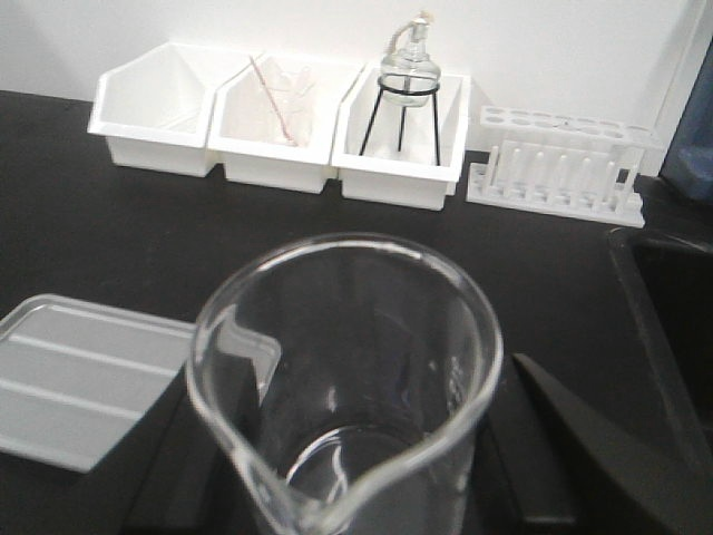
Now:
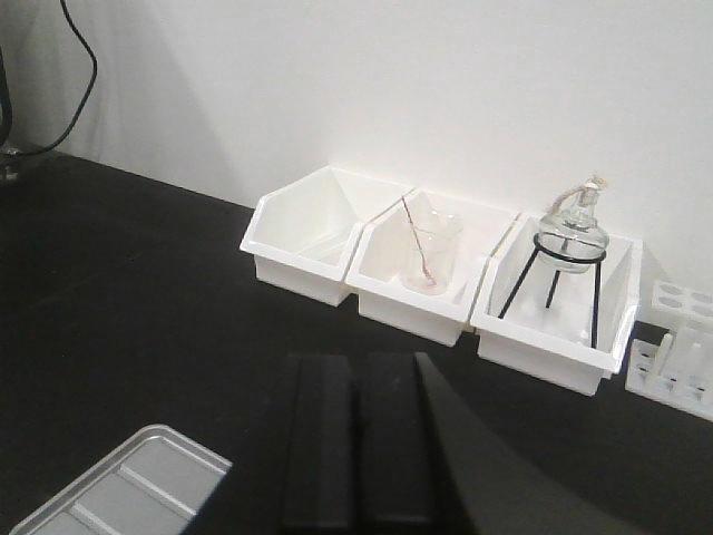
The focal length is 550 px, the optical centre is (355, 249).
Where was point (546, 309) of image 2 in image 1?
[398, 152]
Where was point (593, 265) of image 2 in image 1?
[430, 97]
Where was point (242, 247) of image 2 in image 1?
[90, 130]
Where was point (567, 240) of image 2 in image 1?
[407, 77]
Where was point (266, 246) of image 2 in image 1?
[117, 125]
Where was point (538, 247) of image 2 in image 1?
[382, 88]
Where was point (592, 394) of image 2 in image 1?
[440, 208]
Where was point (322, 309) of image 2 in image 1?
[189, 181]
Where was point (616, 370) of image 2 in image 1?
[457, 179]
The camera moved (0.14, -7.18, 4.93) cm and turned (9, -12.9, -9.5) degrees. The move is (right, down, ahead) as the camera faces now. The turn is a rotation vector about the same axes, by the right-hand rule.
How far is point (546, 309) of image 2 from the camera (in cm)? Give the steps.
Match in image 1: (398, 152)
Lens distortion: small
Without the rotation = (398, 152) rotated by (-9, 12.9, 9.5) degrees = (534, 256)
Disparity in y = 256 - 309 = -53 px
Pixels from centre = 256 - 249 = 7 px
Depth = (focal length * move down - pixels from centre * move ahead) / disparity = (550 * (-7.18) - 7 * 4.93) / (-53) = (-3949 - 34.51) / (-53) = -3983.51 / (-53) = 75.2 cm
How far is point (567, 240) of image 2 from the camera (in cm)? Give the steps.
Match in image 1: (407, 77)
Lens distortion: small
Without the rotation = (407, 77) rotated by (-9, 12.9, 9.5) degrees = (554, 183)
Disparity in y = 183 - 240 = -57 px
Pixels from centre = 183 - 249 = -66 px
Depth = (focal length * move down - pixels from centre * move ahead) / disparity = (550 * (-7.18) - (-66) * 4.93) / (-57) = (-3949 - (-325.38)) / (-57) = -3623.62 / (-57) = 63.6 cm
